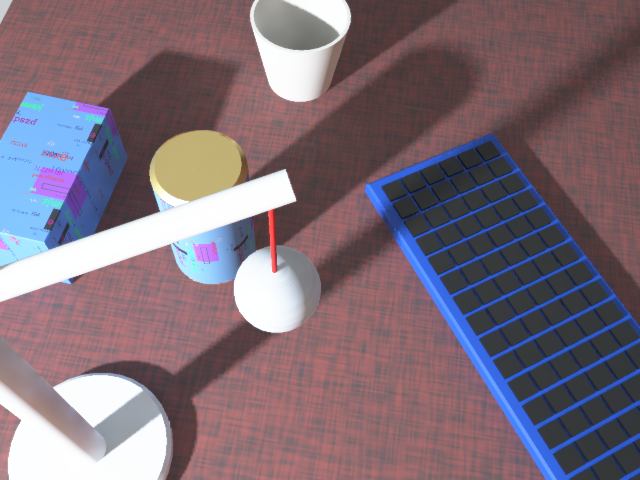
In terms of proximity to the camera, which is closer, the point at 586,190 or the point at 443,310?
the point at 443,310

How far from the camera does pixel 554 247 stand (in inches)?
22.58

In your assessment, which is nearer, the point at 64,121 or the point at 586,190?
the point at 64,121

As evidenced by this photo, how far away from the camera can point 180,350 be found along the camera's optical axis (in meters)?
0.535

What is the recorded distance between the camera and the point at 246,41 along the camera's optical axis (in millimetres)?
690

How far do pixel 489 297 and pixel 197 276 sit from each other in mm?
229

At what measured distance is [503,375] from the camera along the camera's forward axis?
0.517 m

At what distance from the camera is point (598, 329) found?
21.12 inches

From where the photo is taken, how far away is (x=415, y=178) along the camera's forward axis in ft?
1.962

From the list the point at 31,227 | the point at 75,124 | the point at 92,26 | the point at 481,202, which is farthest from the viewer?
the point at 92,26

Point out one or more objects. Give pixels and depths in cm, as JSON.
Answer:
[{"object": "can", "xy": [196, 177], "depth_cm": 46.6}, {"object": "box", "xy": [55, 174], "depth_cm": 52.6}]

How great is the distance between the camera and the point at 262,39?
588mm

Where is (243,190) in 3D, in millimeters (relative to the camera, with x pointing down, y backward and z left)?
(-18, -262, 29)

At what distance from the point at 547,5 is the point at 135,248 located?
1.999 feet

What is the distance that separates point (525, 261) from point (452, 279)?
0.212 feet

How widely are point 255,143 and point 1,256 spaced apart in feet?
0.758

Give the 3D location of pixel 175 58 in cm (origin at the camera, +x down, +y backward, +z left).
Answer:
(-17.5, -67.6, 13.9)

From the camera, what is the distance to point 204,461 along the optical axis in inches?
19.53
